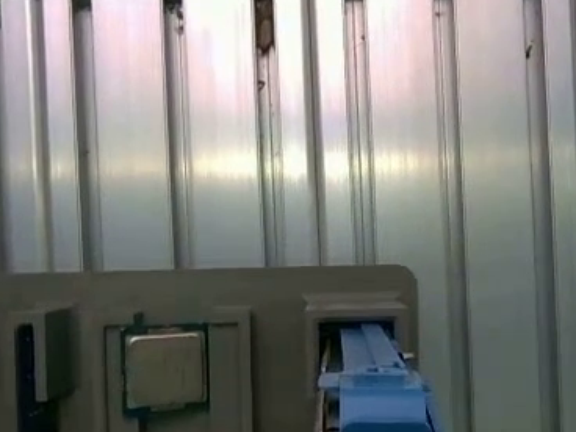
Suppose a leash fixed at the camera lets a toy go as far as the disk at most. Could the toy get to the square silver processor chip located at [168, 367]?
no

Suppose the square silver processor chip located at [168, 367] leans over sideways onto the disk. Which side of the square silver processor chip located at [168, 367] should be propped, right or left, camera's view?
right

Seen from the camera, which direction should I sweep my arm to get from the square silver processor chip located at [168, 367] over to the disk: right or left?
right

